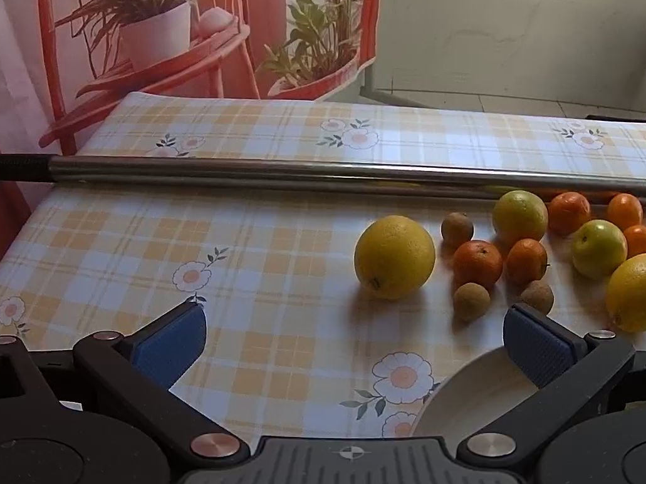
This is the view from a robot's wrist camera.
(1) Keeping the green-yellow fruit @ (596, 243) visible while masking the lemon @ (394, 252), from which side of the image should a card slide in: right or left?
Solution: left
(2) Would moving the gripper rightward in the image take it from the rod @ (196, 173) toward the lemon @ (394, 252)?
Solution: yes
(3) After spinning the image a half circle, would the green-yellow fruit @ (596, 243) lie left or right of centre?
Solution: left
